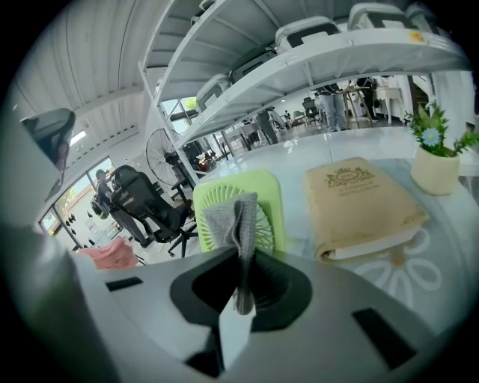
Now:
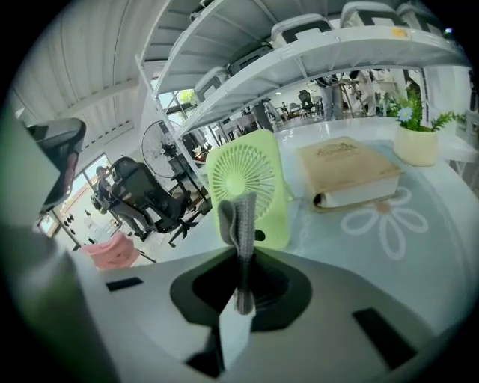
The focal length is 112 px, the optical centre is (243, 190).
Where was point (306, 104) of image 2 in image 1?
[310, 112]
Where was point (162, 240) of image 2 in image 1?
[161, 248]
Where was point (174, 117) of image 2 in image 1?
[179, 123]
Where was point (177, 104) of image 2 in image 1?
[182, 110]
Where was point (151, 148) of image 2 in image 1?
[155, 154]
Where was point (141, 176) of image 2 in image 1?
[141, 185]
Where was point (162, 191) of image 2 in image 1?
[161, 201]
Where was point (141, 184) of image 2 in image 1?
[141, 193]
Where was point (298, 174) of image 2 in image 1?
[304, 203]
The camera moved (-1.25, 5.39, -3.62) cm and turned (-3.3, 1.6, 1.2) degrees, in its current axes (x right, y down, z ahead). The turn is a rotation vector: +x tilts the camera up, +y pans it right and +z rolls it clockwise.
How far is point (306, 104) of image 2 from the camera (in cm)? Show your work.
In image 1: (310, 112)
Lens distortion: too large to triangulate
Depth ≈ 351.7 cm
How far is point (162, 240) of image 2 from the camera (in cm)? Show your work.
In image 1: (161, 248)
Lens distortion: too large to triangulate
Depth ≈ 151.0 cm
